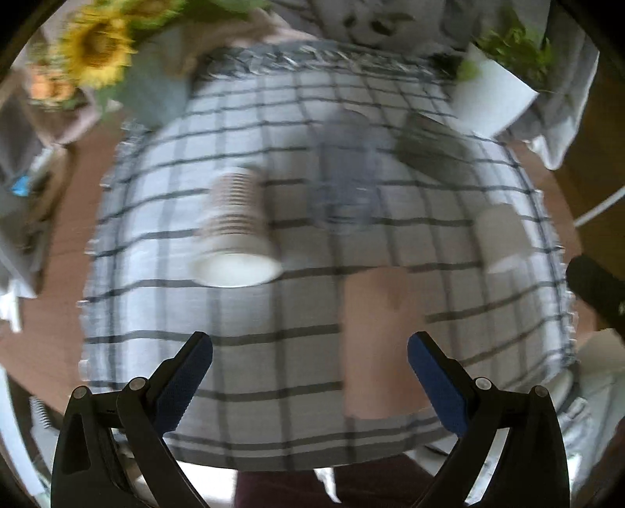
Query: Checking: how far is the spot at (358, 270) from my camera right now? (in metres) Answer in JSON.
Result: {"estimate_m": 0.227}
Query: Any idea how far the spot at (358, 270) is from the spot at (504, 359)? (in metres) Answer in JSON.
Result: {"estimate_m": 0.219}
Query: Which one is closer up, the spot at (199, 274) or the spot at (495, 333)? Answer in JSON.
Result: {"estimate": "spot at (199, 274)"}
Query: The spot at (441, 167) and the spot at (477, 222): distance? (in metres) Answer in JSON.
Result: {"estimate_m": 0.079}
Query: From this vantage point, how far off is the spot at (298, 319)? (in metres) Answer in JSON.
Result: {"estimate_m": 0.212}
